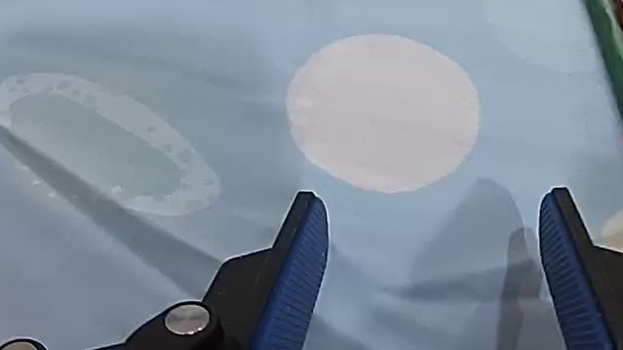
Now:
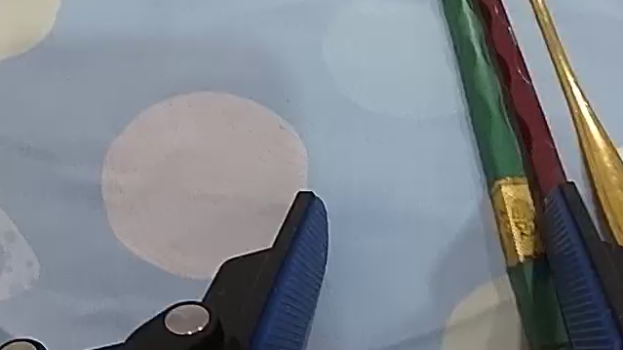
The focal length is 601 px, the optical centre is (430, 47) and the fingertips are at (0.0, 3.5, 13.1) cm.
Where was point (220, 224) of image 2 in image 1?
[406, 151]
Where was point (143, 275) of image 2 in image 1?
[335, 192]
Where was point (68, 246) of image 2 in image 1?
[253, 165]
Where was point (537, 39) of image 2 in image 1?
out of view
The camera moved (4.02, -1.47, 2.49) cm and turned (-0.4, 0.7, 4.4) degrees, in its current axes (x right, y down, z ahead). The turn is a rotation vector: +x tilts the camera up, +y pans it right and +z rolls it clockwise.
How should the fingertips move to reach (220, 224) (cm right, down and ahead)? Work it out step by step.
In image 1: (406, 151)
Lens distortion: too large to triangulate
Depth by eye: about 12.2 cm
Right of the camera: about -4.6 cm
Down from the camera: about 3.9 cm
Offset = (right, down, depth) - fingertips = (-4.6, 3.9, 12.2) - (0.0, 3.5, 13.1) = (-4.6, 0.4, -0.9) cm
Would the fingertips close on that exact spot? maybe
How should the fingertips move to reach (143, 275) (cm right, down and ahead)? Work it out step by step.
In image 1: (335, 192)
Lens distortion: too large to triangulate
Depth by eye: about 11.2 cm
Right of the camera: about -6.2 cm
Down from the camera: about 4.9 cm
Offset = (right, down, depth) - fingertips = (-6.2, 4.9, 11.2) - (0.0, 3.5, 13.1) = (-6.2, 1.4, -1.9) cm
Would the fingertips close on that exact spot? no
